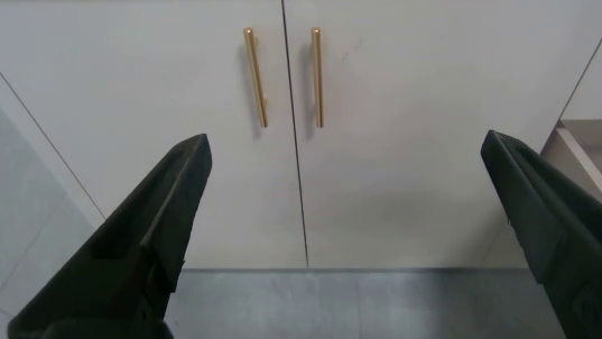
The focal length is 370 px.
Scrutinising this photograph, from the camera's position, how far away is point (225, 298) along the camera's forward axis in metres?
0.876

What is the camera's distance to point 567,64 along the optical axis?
1.401 feet

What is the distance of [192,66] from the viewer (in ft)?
1.485

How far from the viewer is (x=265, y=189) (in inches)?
24.02

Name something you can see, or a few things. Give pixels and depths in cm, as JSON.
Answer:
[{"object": "cupboard doors", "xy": [414, 124], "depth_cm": 50.1}]

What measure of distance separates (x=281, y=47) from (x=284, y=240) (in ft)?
1.330

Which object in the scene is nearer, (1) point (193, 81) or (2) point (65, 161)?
(1) point (193, 81)

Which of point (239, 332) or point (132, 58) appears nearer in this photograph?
point (132, 58)

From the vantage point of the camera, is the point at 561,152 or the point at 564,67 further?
the point at 561,152

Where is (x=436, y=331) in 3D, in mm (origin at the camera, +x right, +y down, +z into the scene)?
(300, 358, 796)

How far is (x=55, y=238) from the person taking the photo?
2.087ft

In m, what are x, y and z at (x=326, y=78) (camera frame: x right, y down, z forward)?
(0.033, -0.115, 0.454)

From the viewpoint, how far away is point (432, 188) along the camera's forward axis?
59.7 cm

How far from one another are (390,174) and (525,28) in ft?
0.888

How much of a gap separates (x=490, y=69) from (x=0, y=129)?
2.169ft

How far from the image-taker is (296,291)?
0.872 m

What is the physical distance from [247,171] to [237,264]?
293 mm

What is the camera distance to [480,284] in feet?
2.806
